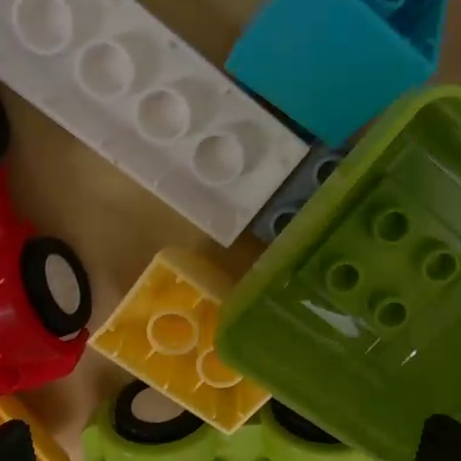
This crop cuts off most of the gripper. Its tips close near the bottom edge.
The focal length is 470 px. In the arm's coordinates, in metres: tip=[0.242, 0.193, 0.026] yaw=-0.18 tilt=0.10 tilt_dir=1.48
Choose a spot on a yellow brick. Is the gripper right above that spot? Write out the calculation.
Yellow brick: at (175, 329)
Spot straight below the gripper: (228, 380)
Offset right in the image ≈ -0.014 m
Offset up in the image ≈ 0.011 m
Image right, in the arm's axes = (cos(yaw), sin(yaw)) = (cos(-0.18), sin(-0.18)) = (0.984, -0.179)
Image up, in the arm's axes = (-sin(yaw), cos(yaw)) = (0.179, 0.984)
Move = offset right * image right + offset up * image up = -0.014 * (0.984, -0.179) + 0.011 * (0.179, 0.984) = (-0.012, 0.013) m
New position = tip + move = (0.242, 0.193) + (-0.012, 0.013) = (0.230, 0.206) m
Length of the move = sqrt((-0.012)^2 + 0.013^2) = 0.018 m
Lined up (within 0.02 m)? 0.018 < 0.02, so yes
